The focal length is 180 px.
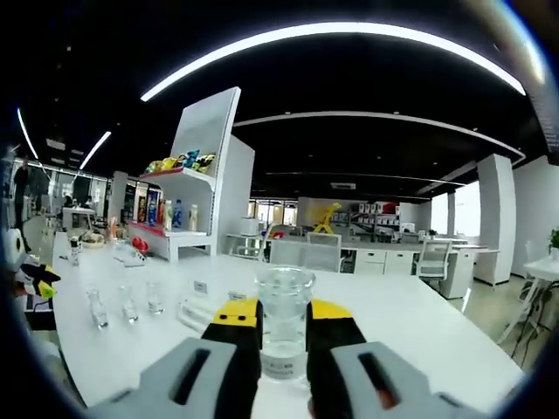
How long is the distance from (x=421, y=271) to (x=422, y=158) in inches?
110.42

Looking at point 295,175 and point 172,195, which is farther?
point 295,175

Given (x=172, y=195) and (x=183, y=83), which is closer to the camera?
(x=172, y=195)

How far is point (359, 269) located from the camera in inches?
85.71

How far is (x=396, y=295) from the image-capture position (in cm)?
63.3

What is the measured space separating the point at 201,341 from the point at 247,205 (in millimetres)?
3863

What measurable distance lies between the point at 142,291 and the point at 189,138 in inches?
52.45

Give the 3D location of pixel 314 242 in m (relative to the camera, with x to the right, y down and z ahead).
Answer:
(0.339, 0.403, 2.274)

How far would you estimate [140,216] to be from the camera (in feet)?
3.643

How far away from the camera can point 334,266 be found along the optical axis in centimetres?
111.2

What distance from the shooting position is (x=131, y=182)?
6025mm

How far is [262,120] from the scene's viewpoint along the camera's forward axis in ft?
9.654

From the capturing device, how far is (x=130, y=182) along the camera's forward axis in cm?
596.6

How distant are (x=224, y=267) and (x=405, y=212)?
6.682 meters

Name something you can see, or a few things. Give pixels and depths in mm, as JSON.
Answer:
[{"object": "chemical reagent bottle", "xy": [283, 323], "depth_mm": 93}]

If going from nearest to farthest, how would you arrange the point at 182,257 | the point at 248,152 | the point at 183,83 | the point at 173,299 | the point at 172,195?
the point at 173,299 → the point at 182,257 → the point at 172,195 → the point at 183,83 → the point at 248,152

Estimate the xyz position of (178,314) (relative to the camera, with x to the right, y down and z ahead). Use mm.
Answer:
(-298, 288, 382)

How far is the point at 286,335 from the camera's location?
0.094m
